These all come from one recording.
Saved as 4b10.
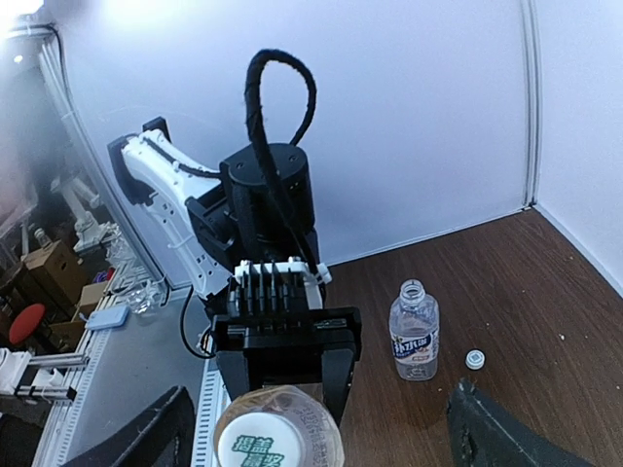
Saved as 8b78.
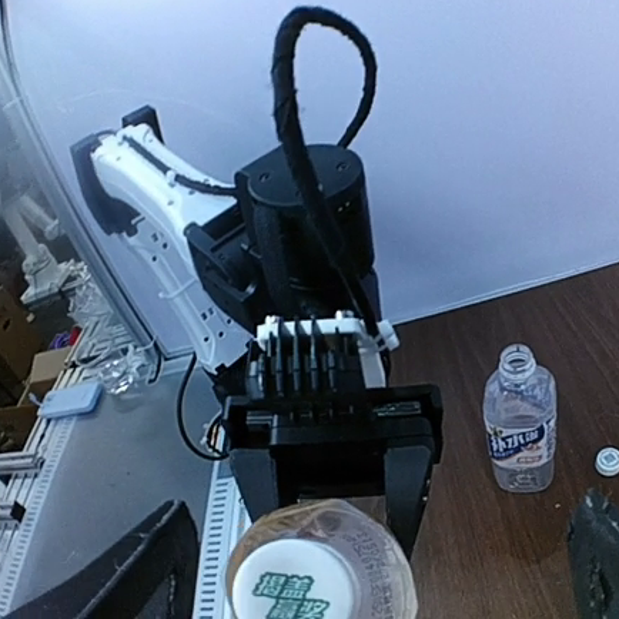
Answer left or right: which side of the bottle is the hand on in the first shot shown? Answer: Left.
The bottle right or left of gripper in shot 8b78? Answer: Right.
